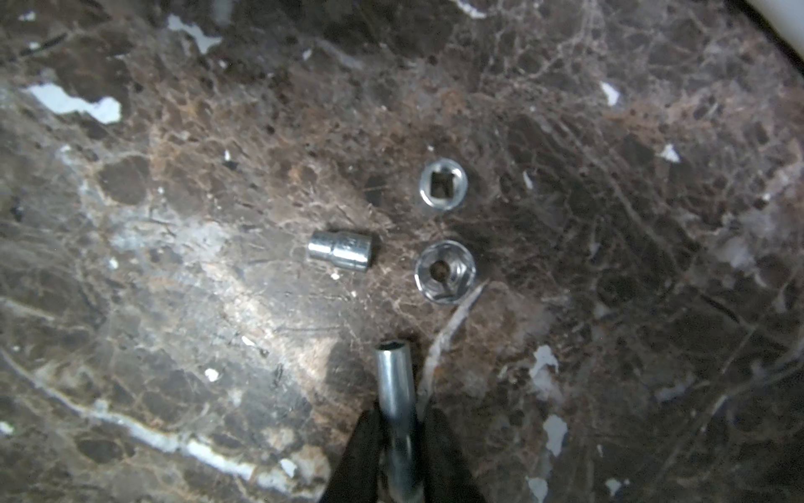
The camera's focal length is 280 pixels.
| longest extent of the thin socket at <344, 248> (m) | 0.020 |
